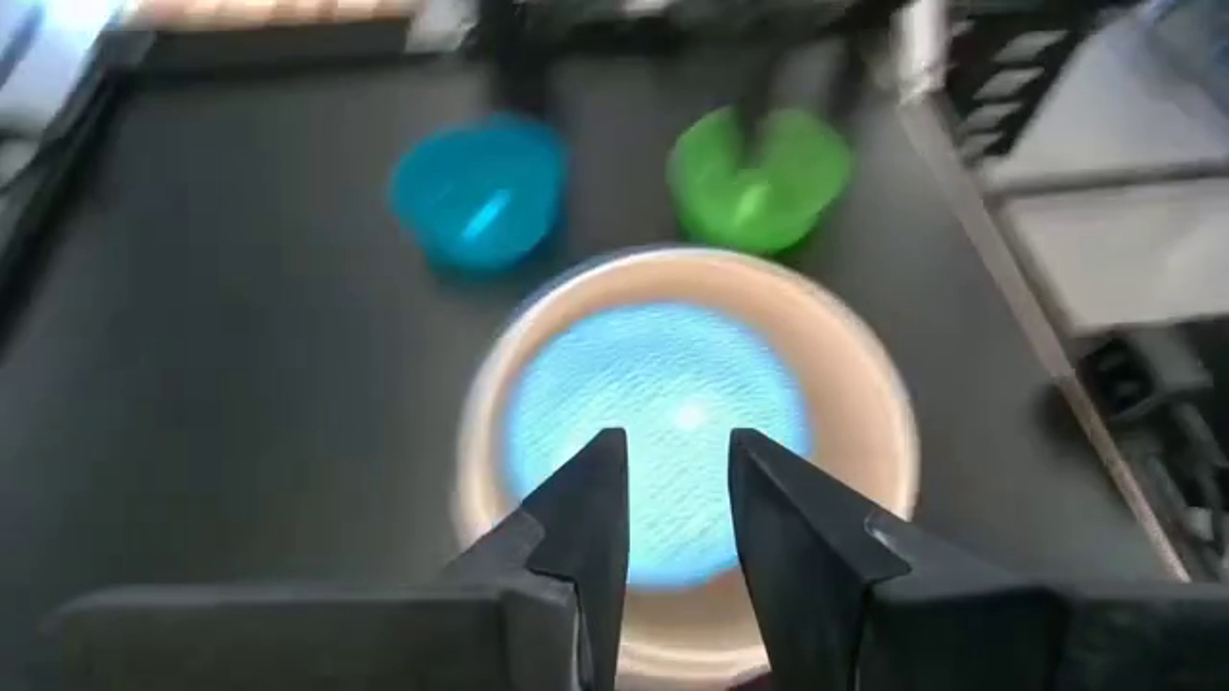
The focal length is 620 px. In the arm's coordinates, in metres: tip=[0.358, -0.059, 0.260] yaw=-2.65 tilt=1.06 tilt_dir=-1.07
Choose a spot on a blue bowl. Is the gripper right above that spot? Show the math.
Blue bowl: at (481, 175)
Spot straight below the gripper: (654, 666)
Error right in the image ≈ -0.116 m
Error up in the image ≈ 0.338 m
Image right, in the arm's axes = (cos(yaw), sin(yaw)) = (cos(-2.65), sin(-2.65)) = (-0.882, -0.472)
Image up, in the arm's axes = (-sin(yaw), cos(yaw)) = (0.472, -0.882)
Move = error right × image right + error up × image up = -0.116 × (-0.882, -0.472) + 0.338 × (0.472, -0.882) = (0.262, -0.243) m
Target = tip + move = (0.358, -0.059) + (0.262, -0.243) = (0.620, -0.302) m
Length of the move = √(0.262² + (-0.243)²) = 0.357 m
Lined up (within 0.02 m)? 0.357 ≥ 0.02, so no
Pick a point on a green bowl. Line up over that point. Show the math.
Green bowl: at (749, 208)
Spot straight below the gripper: (654, 666)
Error right in the image ≈ 0.073 m
Error up in the image ≈ 0.287 m
Image right, in the arm's axes = (cos(yaw), sin(yaw)) = (cos(-2.65), sin(-2.65)) = (-0.882, -0.472)
Image up, in the arm's axes = (-sin(yaw), cos(yaw)) = (0.472, -0.882)
Move = error right × image right + error up × image up = 0.073 × (-0.882, -0.472) + 0.287 × (0.472, -0.882) = (0.071, -0.288) m
Target = tip + move = (0.358, -0.059) + (0.071, -0.288) = (0.429, -0.347) m
Length of the move = √(0.071² + (-0.288)²) = 0.297 m
Already lined up (within 0.02 m)? 0.297 ≥ 0.02, so no
